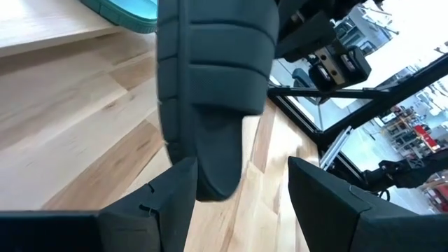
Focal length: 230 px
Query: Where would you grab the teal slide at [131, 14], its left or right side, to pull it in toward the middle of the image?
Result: Right.
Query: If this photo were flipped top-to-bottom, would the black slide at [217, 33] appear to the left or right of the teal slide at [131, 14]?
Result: Right.
